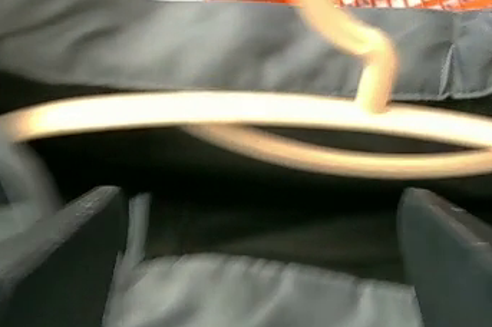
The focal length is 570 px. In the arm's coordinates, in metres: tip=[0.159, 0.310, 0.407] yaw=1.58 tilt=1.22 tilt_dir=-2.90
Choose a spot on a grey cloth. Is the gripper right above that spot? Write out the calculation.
Grey cloth: pixel (218, 310)
Spot straight below the gripper: (380, 225)
Gap right in the image ≈ -0.043 m
Gap up in the image ≈ -0.033 m
Image right, in the arm's axes = (cos(yaw), sin(yaw)) = (cos(1.58), sin(1.58)) = (-0.009, 1.000)
Image up, in the arm's axes = (-sin(yaw), cos(yaw)) = (-1.000, -0.009)
Move = gap right * image right + gap up * image up = -0.043 * (-0.009, 1.000) + (-0.033) * (-1.000, -0.009) = (0.033, -0.043) m
Target = tip + move = (0.159, 0.310) + (0.033, -0.043) = (0.192, 0.267) m
Distance to move = sqrt(0.033^2 + (-0.043)^2) = 0.054 m
Lined up (within 0.02 m)? 0.054 >= 0.02, so no
